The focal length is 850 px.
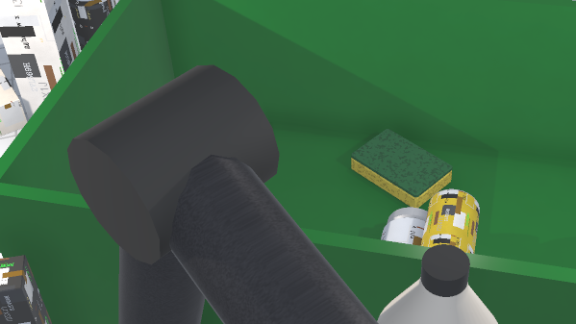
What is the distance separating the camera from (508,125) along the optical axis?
1.029 m

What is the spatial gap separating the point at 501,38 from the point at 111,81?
1.438 ft

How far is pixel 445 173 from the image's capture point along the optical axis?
100.1cm

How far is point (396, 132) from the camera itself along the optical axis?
1.082 m

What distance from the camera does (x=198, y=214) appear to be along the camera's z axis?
1.434 ft

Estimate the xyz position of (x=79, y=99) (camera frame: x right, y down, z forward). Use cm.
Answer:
(-21.2, -6.4, 87.0)

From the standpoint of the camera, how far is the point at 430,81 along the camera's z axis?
1.015 m

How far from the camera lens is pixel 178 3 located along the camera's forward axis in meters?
1.034

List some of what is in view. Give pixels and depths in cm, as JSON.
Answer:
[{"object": "box", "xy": [34, 29], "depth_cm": 105.8}, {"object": "sponge", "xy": [401, 167], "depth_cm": 101.0}]

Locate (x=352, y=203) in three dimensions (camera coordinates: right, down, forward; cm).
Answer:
(7.6, 4.9, 100.6)

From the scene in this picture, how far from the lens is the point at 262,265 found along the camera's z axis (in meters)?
0.419

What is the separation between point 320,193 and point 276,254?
0.601 m

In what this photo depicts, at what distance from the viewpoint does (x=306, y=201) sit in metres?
1.013
